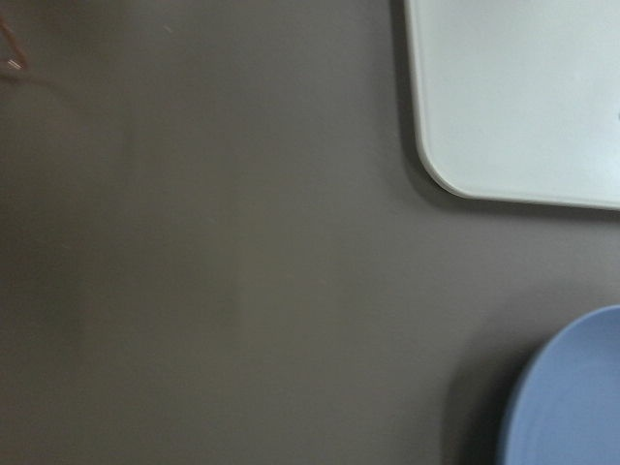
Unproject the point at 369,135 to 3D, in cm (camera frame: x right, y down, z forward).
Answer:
(3.8, -6.5, 29.2)

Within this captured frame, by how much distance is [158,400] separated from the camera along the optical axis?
0.741 ft

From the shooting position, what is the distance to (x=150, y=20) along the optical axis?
0.265 meters

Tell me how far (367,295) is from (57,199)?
17.7 centimetres

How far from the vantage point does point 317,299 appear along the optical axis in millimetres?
260

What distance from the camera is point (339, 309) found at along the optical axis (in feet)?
0.860

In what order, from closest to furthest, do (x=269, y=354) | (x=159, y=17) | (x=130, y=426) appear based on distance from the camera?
(x=130, y=426) < (x=269, y=354) < (x=159, y=17)

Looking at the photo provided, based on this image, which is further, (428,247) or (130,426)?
(428,247)

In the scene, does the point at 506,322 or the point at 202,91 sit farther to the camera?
the point at 506,322

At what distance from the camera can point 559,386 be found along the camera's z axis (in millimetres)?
285

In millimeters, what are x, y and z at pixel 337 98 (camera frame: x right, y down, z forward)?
(17, -88, 290)

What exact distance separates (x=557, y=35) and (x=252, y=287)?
0.316 meters

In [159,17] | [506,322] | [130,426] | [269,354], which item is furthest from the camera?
[506,322]

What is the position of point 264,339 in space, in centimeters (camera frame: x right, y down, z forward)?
(-2.5, 5.7, 24.7)

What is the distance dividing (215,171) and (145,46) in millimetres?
84

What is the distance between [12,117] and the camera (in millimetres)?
233

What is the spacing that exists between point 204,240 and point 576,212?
265mm

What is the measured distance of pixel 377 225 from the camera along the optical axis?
28.0cm

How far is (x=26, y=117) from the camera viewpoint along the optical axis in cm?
23.5

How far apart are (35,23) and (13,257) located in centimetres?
12.9

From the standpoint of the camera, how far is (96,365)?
0.221 m

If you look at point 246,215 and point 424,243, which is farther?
point 424,243

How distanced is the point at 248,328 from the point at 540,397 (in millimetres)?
184
